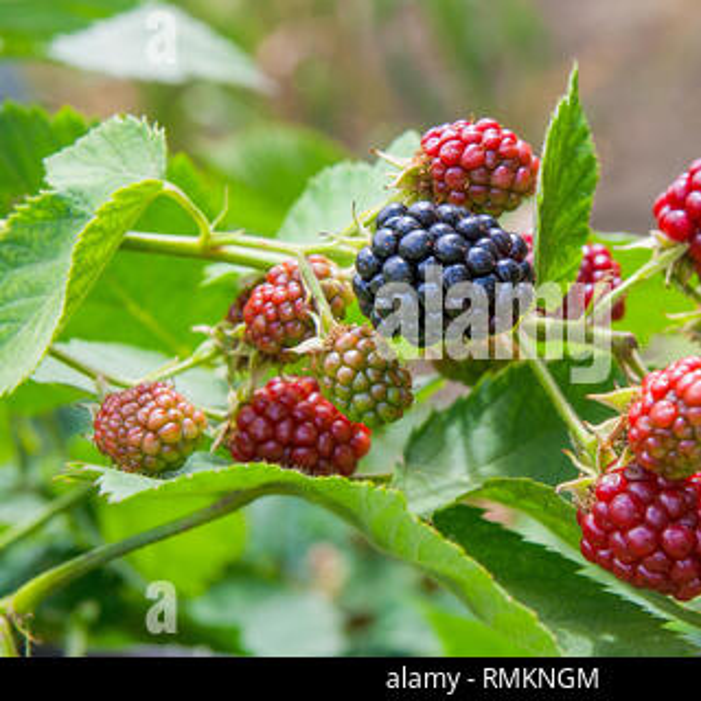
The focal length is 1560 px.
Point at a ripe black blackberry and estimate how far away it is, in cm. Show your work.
Pixel: (441, 274)
Edges: (355, 268), (533, 281)
Apparent span = √((533 - 355)² + (281 - 268)²) = 178 px
Real span ≈ 2.3 cm
Depth = focal length · real span / apparent span = 1560 · 2.3 / 178 = 20.2 cm
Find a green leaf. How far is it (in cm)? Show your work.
Pixel: (364, 518)
Edges: (88, 465), (553, 640)
Apparent span = √((553 - 88)² + (640 - 465)²) = 497 px
Real span ≈ 6.4 cm
Depth = focal length · real span / apparent span = 1560 · 6.4 / 497 = 20.1 cm
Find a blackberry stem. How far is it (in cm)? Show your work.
Pixel: (150, 377)
Edges: (49, 353), (224, 415)
Apparent span = √((224 - 49)² + (415 - 353)²) = 186 px
Real span ≈ 2.7 cm
Depth = focal length · real span / apparent span = 1560 · 2.7 / 186 = 22.6 cm
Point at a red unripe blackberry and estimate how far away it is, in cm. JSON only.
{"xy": [658, 531], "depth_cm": 20.5}
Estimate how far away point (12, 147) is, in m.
0.270
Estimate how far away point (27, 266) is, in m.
0.218
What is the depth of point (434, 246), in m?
0.206
